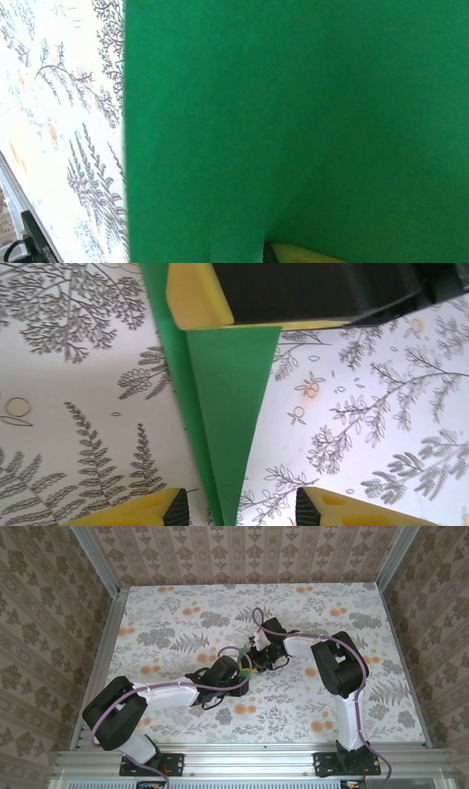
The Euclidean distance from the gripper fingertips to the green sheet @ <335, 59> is 0.057 meters.
